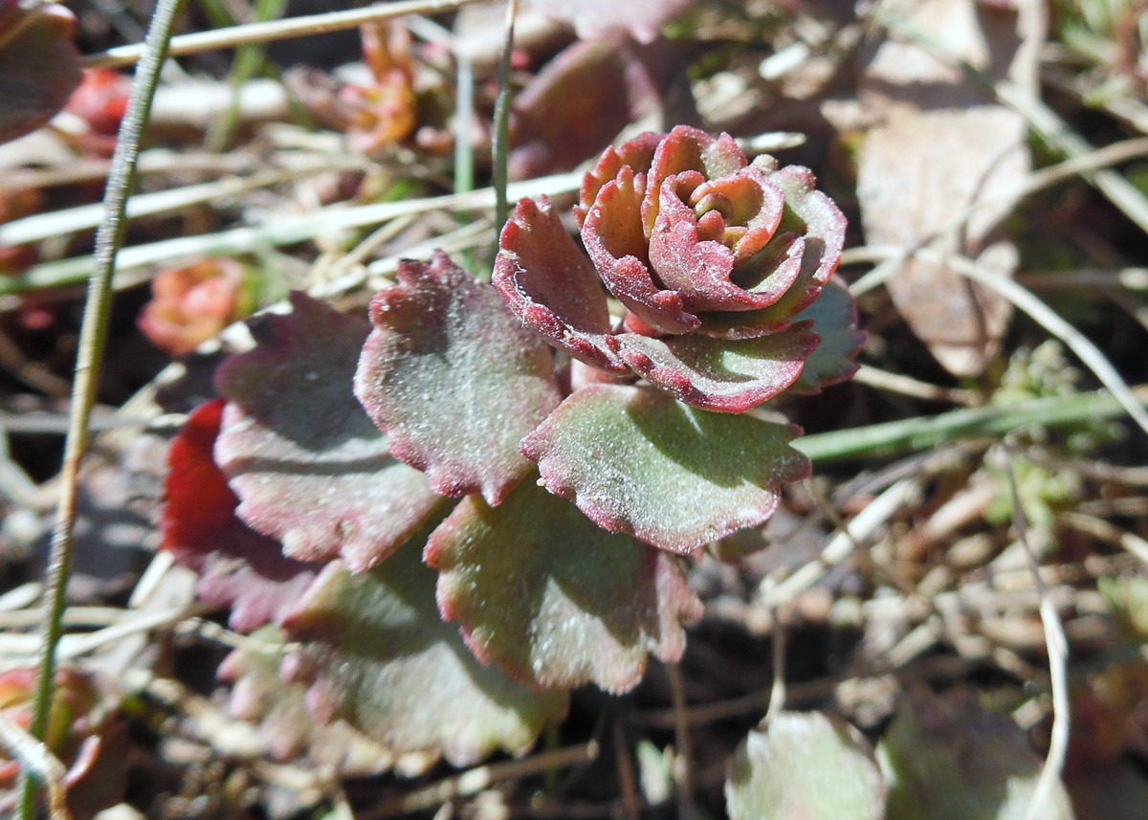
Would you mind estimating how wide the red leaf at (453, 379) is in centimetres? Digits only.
1.1
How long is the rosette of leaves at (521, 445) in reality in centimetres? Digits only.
4.4
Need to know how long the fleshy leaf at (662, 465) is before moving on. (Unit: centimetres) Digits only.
1.6
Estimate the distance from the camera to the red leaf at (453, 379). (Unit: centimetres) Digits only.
7.3
